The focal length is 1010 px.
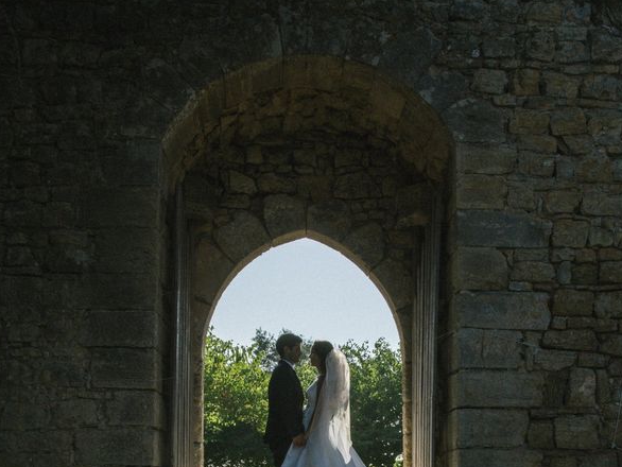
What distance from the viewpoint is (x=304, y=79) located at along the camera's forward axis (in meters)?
6.82

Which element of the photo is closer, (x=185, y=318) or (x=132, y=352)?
(x=132, y=352)

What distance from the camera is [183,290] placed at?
23.7ft

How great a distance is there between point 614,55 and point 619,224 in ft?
3.57

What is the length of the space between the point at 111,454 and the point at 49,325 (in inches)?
33.8

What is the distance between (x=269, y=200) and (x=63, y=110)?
2.14 m

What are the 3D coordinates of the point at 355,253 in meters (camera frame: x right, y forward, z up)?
(0.35, 8.02, -0.16)

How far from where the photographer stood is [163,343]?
6.53 meters

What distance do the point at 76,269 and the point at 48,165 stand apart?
683mm

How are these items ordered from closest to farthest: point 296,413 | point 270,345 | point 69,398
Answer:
point 69,398
point 296,413
point 270,345

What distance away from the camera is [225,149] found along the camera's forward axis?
26.0 ft

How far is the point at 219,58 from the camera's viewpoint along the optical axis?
6384mm

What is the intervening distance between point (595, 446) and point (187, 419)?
2.94m

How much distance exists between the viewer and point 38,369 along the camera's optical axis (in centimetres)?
601

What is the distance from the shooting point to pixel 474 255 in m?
6.24

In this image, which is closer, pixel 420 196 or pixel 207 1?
pixel 207 1

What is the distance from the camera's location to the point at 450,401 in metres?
6.33

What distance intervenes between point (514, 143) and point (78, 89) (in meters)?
2.77

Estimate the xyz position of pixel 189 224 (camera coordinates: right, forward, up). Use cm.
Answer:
(-93, 772, 7)

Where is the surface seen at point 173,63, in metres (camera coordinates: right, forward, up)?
(-0.87, 6.37, 1.08)

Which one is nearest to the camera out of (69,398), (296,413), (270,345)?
(69,398)

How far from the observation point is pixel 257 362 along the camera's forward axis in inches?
1075

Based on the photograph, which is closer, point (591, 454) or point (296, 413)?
point (591, 454)
